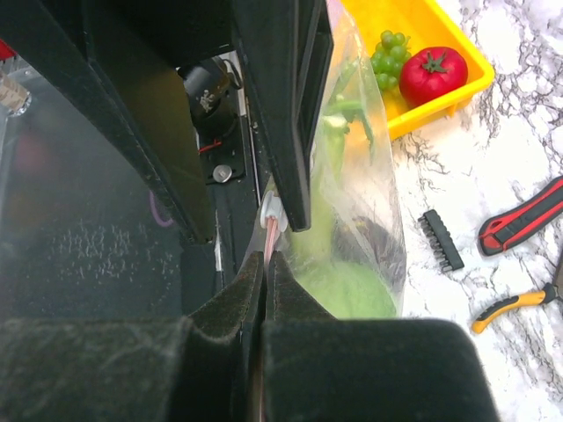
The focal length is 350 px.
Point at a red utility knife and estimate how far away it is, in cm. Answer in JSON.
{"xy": [505, 230], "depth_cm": 38.8}
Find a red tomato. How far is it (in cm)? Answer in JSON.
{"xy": [435, 72], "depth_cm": 42.2}
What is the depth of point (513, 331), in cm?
37.1
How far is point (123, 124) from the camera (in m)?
0.10
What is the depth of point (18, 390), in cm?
3.0
